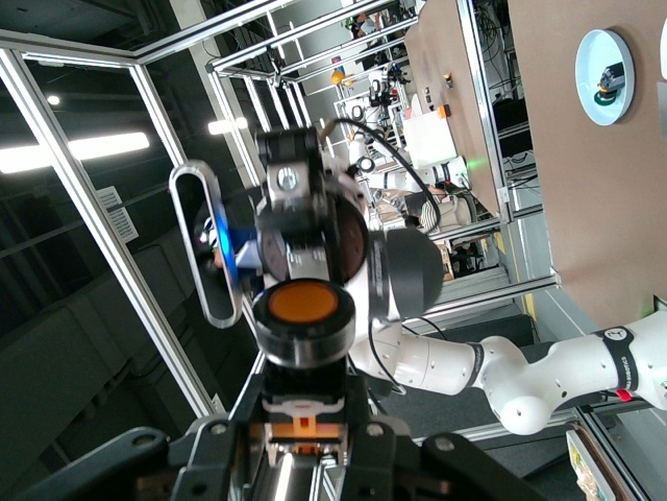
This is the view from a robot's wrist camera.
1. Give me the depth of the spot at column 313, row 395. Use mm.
130 millimetres
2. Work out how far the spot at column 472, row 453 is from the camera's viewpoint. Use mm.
105 millimetres
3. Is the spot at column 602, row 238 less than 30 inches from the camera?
no
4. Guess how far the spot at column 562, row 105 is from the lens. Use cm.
105.7 centimetres
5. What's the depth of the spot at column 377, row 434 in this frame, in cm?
11.4 centimetres
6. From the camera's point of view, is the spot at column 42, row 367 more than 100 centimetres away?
yes
